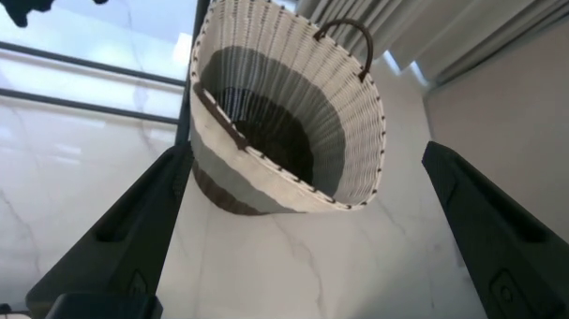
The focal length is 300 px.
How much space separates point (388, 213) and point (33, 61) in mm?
1228

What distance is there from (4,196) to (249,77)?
2.206ft

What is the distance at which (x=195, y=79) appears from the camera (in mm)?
513

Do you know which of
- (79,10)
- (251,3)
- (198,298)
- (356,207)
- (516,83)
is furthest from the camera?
(516,83)

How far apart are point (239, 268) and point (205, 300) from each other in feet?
0.396

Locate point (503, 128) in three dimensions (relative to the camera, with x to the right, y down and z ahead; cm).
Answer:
(80.8, -11.4, 110.8)

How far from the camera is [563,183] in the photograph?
3.058 ft

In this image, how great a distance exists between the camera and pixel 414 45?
1318 millimetres

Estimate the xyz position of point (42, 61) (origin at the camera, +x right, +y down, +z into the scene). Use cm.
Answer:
(-69.5, -28.3, 85.4)

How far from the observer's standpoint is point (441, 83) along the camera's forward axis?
1.416 metres

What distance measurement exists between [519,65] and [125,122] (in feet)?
4.516

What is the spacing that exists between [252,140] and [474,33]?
3.421 feet

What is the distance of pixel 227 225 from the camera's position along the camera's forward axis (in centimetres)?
89.1

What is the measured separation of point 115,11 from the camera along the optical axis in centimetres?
99.9

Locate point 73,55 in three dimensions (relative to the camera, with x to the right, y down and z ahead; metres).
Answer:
(-0.633, -0.312, 0.895)

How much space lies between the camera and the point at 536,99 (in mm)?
1036

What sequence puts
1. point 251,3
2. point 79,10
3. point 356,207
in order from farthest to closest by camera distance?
point 79,10
point 251,3
point 356,207

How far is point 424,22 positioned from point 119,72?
45.77 inches

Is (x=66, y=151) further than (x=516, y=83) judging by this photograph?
No

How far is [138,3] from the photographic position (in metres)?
1.043

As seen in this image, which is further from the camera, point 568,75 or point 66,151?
point 568,75

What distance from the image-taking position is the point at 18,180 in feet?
2.423

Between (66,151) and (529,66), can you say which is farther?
(529,66)
